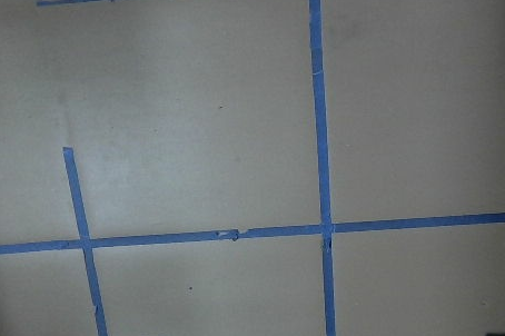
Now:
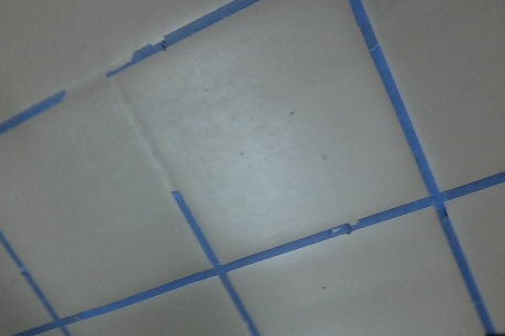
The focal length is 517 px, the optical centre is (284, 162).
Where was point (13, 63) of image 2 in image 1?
out of view
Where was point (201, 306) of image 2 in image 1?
[52, 278]
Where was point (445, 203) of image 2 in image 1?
[332, 234]
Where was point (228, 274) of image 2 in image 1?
[94, 250]
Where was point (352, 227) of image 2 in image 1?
[239, 234]
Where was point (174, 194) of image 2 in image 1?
[65, 150]
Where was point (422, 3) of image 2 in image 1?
[371, 49]
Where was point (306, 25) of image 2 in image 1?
[263, 29]
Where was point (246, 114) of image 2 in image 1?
[174, 93]
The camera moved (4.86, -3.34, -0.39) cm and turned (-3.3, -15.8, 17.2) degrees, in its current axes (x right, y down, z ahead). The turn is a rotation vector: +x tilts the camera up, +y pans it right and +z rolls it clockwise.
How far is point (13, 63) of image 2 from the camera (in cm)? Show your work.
Match in image 1: out of view, so can't triangulate
Estimated depth: about 52.5 cm
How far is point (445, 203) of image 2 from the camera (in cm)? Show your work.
Match in image 1: (332, 234)
Lens distortion: small
With the camera's turn undone = (332, 234) rotated by (3.3, 15.8, -17.2) degrees = (497, 167)
Parallax in x = 497 - 445 = 52 px
Pixels from centre = 497 - 284 = 213 px
Depth = (focal length * move right - pixels from centre * move ahead) / parallax = (517 * 4.86 - 213 * (-0.39)) / 52 = (2512.62 - (-83.07)) / 52 = 2595.69 / 52 = 49.9 cm
